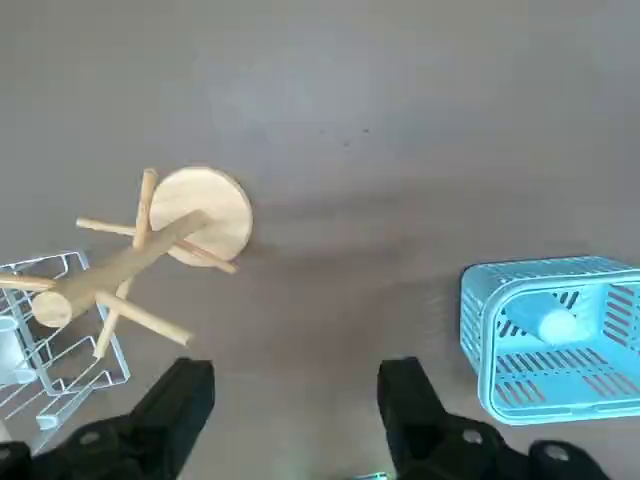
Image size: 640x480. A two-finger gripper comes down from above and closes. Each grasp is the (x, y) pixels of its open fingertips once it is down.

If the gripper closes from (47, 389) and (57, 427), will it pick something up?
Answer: Yes

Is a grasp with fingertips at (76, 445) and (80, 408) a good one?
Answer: No

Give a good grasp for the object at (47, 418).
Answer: [[45, 386], [55, 445]]

